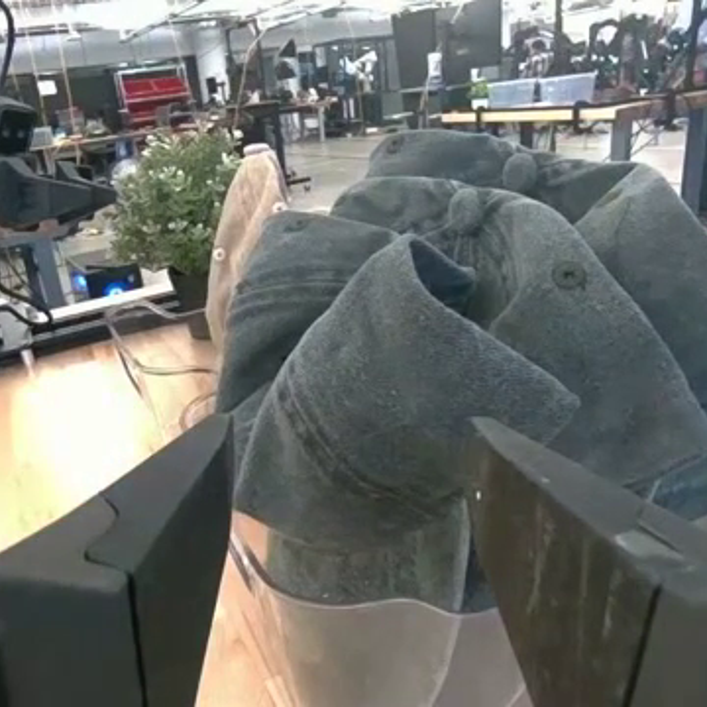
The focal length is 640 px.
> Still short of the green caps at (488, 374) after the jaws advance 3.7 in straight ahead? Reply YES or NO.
NO.
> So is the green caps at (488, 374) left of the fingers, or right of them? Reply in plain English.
right
